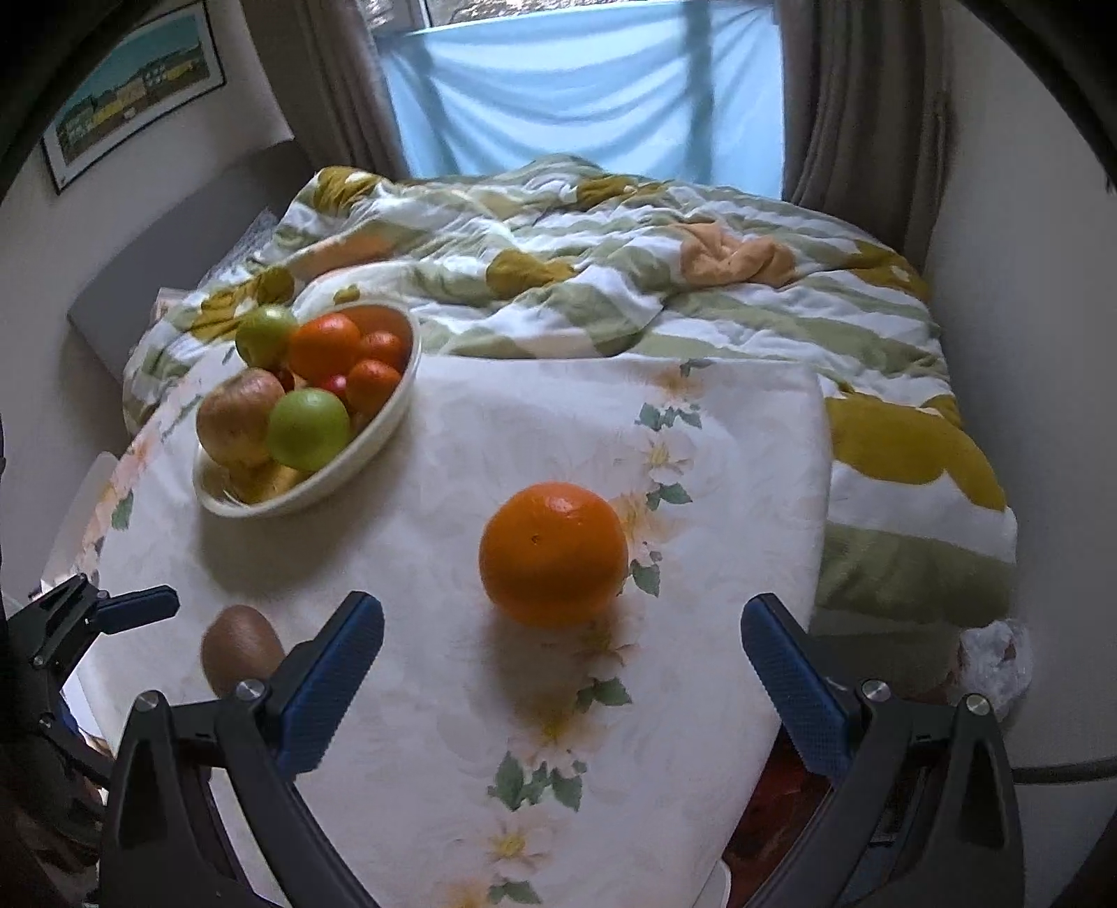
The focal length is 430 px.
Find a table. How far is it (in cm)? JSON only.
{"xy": [488, 434], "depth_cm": 24.6}
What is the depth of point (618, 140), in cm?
103.5
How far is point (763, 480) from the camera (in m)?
0.195
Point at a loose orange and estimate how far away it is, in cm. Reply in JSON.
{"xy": [552, 553], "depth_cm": 14.8}
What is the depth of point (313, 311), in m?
0.707
